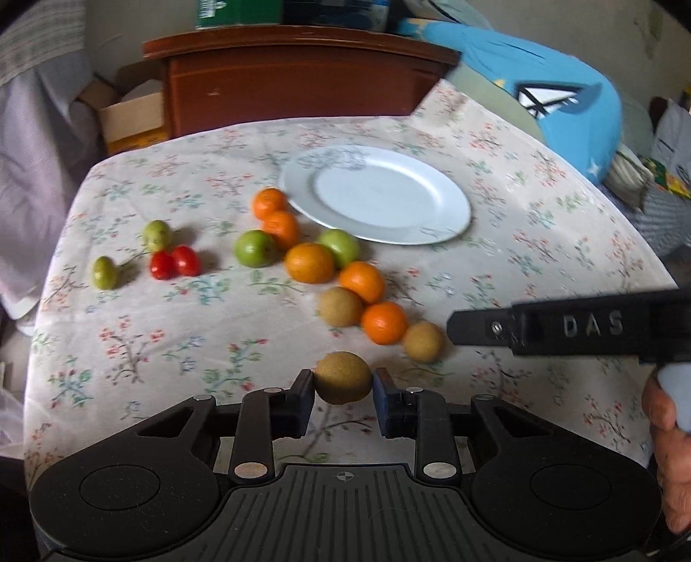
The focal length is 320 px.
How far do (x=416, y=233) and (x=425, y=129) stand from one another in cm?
32.6

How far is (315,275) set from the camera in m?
0.23

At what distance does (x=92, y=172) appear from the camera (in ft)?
1.04

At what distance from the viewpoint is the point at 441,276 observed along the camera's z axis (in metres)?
0.27

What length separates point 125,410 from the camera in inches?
6.00

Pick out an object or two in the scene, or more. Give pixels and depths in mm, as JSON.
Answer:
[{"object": "empty white plate", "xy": [376, 193], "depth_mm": 337}, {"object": "brown kiwi", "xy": [342, 377], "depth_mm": 142}, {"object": "cardboard box", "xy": [130, 117], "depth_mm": 404}, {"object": "blue cushion", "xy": [549, 91], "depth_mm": 298}, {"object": "brown wooden cabinet", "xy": [298, 78], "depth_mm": 389}]

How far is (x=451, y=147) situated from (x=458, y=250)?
10.81 inches

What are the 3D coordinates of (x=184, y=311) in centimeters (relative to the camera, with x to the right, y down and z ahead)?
(-11.6, 0.9, 21.0)

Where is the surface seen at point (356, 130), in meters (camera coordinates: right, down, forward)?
(0.016, -0.268, 0.464)

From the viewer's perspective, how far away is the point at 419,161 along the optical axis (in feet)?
1.27

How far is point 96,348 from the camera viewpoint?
0.573ft

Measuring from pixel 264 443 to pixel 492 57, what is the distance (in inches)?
21.88

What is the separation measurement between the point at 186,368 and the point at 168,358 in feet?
0.05

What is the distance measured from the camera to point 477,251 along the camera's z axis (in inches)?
11.72

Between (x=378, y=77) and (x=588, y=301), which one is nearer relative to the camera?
(x=588, y=301)

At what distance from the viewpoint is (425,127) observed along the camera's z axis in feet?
1.62

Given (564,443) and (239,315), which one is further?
(239,315)

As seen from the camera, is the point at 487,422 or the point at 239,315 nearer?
the point at 487,422
